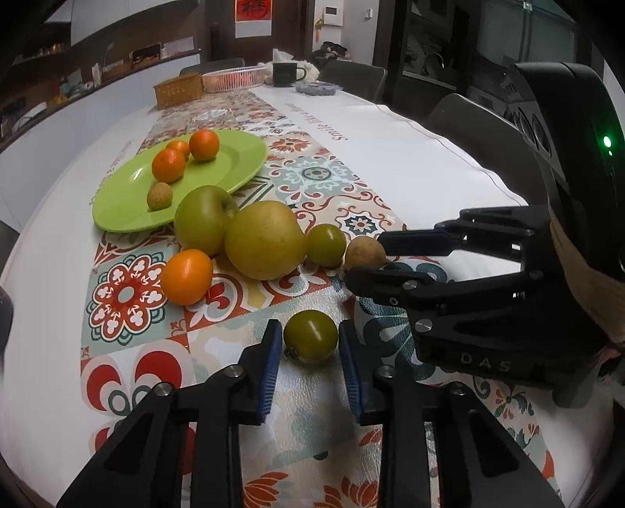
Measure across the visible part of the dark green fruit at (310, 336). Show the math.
Real size ~ 2.8 cm
Edge pixels: (310, 309), (310, 363)
Size in the image = 363 - 309 = 54 px
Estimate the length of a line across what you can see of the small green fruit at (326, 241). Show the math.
Real size ~ 3.0 cm
Edge pixels: (319, 266), (331, 224)
Size in the image = sqrt((331 - 319)**2 + (266 - 224)**2) = 44 px
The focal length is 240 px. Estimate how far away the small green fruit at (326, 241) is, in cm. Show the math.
Distance = focal length * real size / size in the image = 240 * 3.0 / 44 = 16.4 cm
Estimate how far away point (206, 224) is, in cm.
14.2
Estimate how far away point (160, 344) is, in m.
0.126
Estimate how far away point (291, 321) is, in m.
0.120
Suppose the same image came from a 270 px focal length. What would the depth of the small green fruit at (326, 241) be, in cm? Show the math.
Distance = focal length * real size / size in the image = 270 * 3.0 / 44 = 18.4 cm
